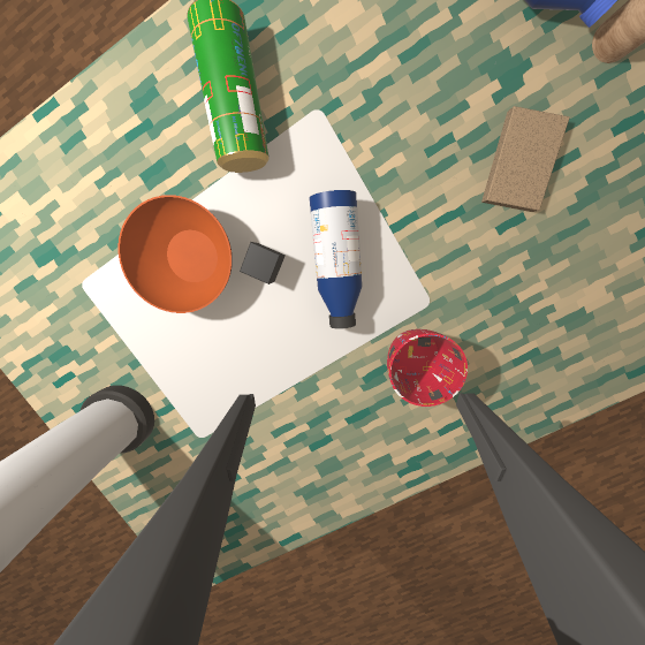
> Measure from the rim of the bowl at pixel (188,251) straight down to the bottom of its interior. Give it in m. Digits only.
0.04
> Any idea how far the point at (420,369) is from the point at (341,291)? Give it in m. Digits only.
0.15
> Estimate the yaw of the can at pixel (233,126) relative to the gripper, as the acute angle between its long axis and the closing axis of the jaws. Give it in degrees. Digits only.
82
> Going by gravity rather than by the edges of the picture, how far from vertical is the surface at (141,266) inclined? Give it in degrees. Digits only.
35
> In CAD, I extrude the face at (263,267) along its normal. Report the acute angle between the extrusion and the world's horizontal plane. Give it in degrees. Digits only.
90
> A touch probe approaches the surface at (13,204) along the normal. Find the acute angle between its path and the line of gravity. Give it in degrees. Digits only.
0
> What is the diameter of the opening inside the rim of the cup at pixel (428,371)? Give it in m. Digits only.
0.07
